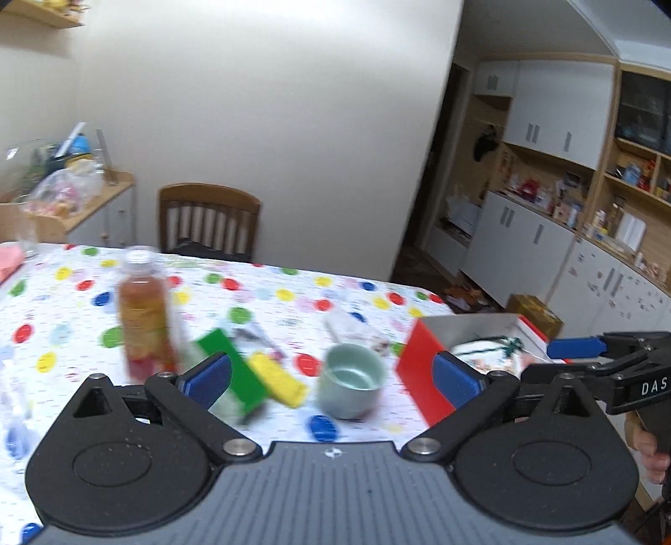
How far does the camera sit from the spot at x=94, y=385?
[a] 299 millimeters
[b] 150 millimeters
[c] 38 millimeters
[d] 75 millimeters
[d]
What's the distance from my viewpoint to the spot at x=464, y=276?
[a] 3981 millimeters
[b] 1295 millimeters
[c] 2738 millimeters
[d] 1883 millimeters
[c]
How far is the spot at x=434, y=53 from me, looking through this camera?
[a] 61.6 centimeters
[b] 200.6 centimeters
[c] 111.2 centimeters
[c]
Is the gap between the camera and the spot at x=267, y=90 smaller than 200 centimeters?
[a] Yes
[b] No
[a]
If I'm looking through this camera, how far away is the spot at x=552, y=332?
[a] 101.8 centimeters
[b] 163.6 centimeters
[b]
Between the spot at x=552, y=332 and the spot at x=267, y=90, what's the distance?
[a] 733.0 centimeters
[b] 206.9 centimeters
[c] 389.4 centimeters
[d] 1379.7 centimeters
[b]
